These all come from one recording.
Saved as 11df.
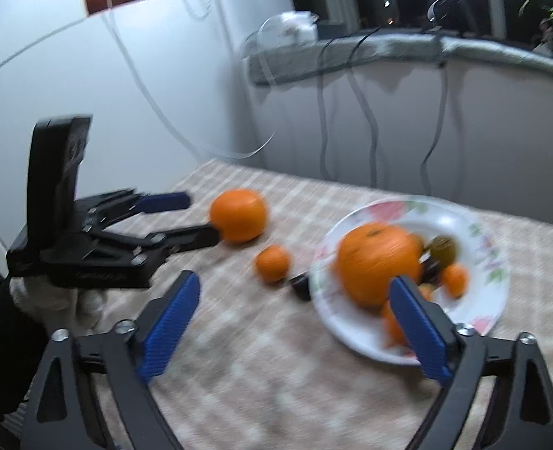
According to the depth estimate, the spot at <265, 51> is 46 centimetres from the camera.
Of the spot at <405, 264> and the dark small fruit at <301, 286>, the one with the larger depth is the dark small fruit at <301, 286>.
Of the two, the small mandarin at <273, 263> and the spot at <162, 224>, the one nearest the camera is the small mandarin at <273, 263>.
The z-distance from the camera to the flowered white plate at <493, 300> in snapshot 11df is 14 centimetres.
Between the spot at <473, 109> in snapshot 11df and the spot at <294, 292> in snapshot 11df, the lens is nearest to the spot at <294, 292> in snapshot 11df.
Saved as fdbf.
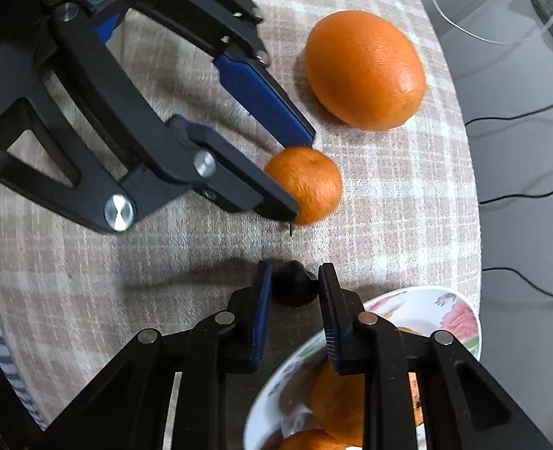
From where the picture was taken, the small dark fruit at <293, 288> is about 12 centimetres away.
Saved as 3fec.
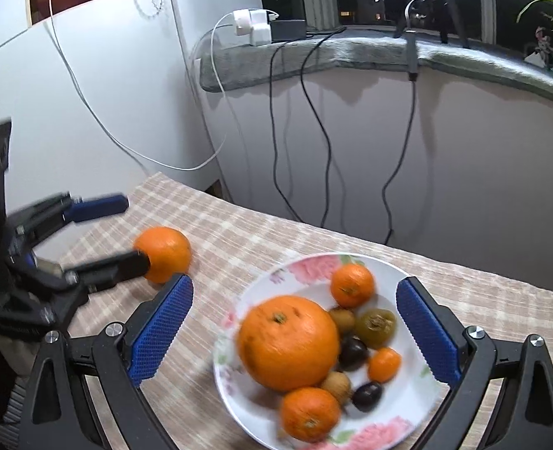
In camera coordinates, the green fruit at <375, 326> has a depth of 17 centimetres.
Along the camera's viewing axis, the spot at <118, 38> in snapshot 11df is 30 centimetres out.
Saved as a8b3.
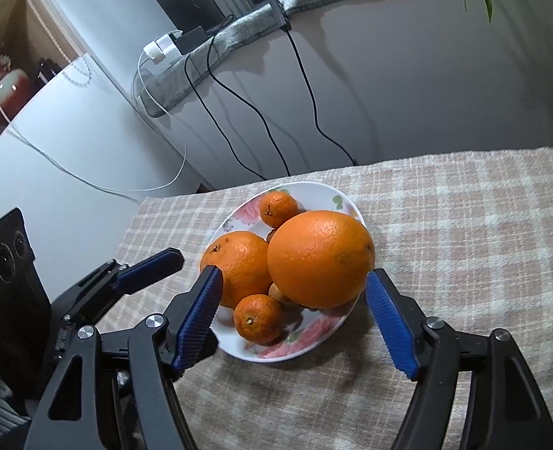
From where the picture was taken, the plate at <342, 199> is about 22 centimetres away.
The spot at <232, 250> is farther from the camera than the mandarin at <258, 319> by 4 centimetres.
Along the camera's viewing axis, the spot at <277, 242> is 16 centimetres out.
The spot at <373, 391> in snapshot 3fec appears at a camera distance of 14 centimetres.
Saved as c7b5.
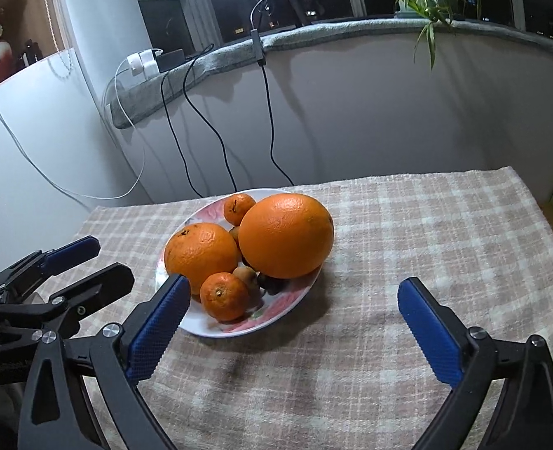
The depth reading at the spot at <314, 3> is 80 centimetres.
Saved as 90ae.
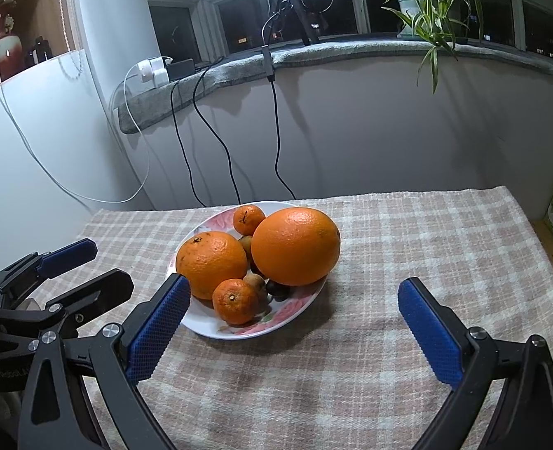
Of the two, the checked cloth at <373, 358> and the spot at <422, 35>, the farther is the spot at <422, 35>.
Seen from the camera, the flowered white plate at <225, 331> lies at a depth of 20 centimetres.
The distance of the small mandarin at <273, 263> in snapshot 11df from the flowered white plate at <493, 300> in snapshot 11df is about 20 centimetres.
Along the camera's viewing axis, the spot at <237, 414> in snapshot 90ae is 16 centimetres out.
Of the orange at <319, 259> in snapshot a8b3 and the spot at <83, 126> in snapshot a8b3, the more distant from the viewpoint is the spot at <83, 126> in snapshot a8b3.
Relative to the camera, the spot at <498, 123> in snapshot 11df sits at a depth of 28 centimetres.
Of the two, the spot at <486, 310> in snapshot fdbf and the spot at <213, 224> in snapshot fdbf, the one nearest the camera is the spot at <213, 224> in snapshot fdbf.
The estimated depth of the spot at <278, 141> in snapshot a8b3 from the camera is 52 centimetres.
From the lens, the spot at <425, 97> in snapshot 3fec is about 27 centimetres away.
